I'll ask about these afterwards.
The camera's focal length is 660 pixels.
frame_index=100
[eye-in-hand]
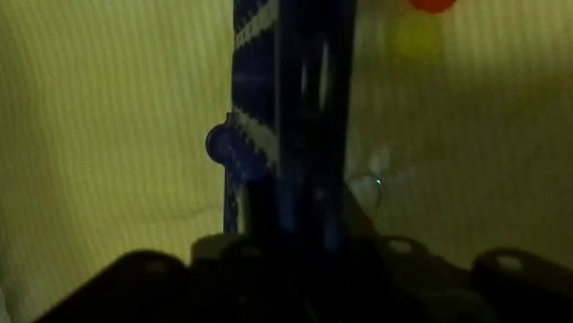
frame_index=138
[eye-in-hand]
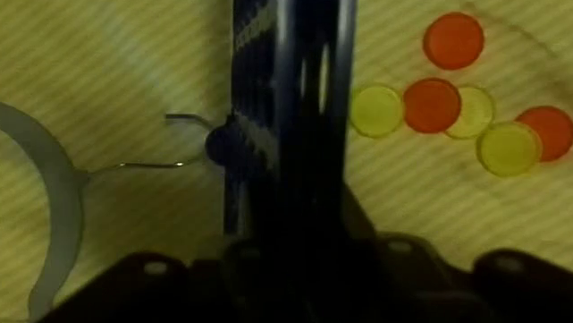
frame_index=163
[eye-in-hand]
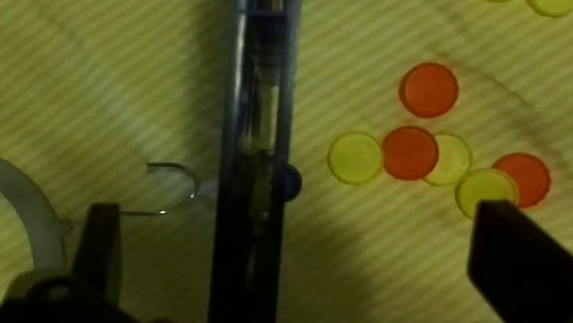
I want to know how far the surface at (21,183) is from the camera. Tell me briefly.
The depth is 37.9 cm.
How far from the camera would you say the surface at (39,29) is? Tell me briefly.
About 37.5 cm from the camera.
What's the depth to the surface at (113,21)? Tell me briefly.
Depth: 37.6 cm.
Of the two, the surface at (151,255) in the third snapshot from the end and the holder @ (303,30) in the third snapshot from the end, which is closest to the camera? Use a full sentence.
The surface at (151,255) in the third snapshot from the end is in front.
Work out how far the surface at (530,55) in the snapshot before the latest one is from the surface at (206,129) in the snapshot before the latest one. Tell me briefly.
Around 18.6 cm, point to point.
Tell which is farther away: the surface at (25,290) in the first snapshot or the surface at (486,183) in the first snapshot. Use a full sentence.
The surface at (25,290) in the first snapshot is more distant.
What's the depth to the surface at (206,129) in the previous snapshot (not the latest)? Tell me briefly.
I'd estimate 38.3 cm.
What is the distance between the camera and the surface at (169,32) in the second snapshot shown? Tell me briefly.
It's roughly 37.6 cm from the lens.
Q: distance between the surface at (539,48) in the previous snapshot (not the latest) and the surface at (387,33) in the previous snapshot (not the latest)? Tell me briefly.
About 8.3 cm.
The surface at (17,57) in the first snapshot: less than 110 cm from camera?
Yes
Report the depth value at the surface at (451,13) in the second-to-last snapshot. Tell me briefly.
Depth: 38.7 cm.
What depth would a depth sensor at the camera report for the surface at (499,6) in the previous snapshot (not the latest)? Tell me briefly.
Its depth is about 38.8 cm.
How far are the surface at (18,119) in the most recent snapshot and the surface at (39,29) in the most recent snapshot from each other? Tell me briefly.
Roughly 5.6 cm in a straight line.
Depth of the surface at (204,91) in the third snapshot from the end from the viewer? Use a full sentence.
The camera is 46.1 cm from the surface at (204,91) in the third snapshot from the end.
